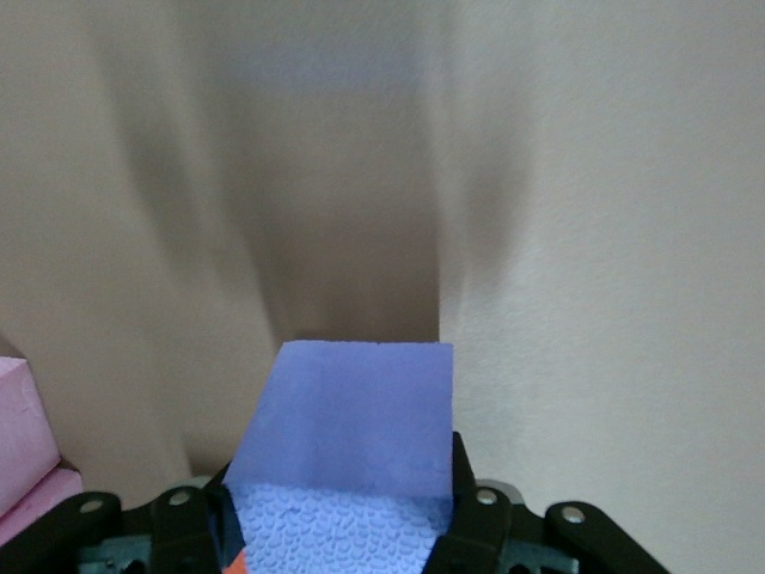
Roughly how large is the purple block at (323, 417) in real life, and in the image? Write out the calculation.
Actual size ~ 5.7 cm
Edges: (253, 416), (451, 420)
Apparent size = sqrt((451 - 253)**2 + (420 - 416)**2) = 198 px
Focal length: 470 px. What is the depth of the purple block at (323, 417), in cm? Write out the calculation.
Distance = focal length * actual size / apparent size = 470 * 5.7 / 198 = 13.5 cm
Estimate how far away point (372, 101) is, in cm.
15.6
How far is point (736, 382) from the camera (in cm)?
18.5
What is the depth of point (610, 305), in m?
0.177
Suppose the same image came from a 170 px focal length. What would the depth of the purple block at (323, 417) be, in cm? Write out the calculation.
Distance = focal length * actual size / apparent size = 170 * 5.7 / 198 = 4.9 cm
